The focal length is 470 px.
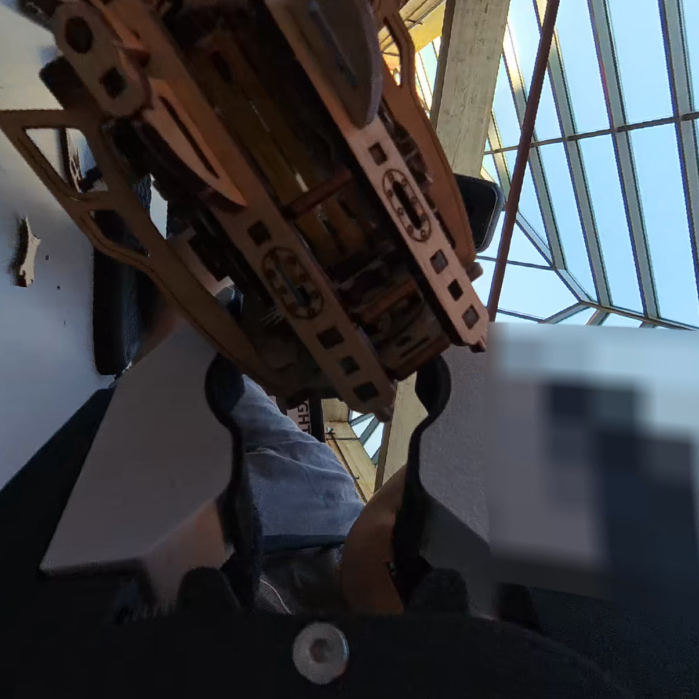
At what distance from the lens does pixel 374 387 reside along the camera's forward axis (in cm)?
9.9

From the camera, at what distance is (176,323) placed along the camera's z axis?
1.381 feet

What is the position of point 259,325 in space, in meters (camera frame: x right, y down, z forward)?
(-0.021, -0.006, 0.104)

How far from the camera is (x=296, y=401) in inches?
4.32

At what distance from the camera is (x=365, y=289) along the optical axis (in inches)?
3.80

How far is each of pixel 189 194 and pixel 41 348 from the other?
0.586 feet

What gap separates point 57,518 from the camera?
0.068m

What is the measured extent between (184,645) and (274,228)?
0.064 meters

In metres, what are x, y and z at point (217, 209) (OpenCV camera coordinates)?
(-0.025, -0.026, 0.085)

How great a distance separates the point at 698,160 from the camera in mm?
4524

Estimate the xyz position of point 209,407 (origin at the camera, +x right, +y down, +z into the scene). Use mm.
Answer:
(-27, 11, 87)

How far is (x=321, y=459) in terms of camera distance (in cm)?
50.3

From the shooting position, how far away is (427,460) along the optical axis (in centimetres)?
7.8

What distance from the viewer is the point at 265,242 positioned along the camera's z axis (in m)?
0.087
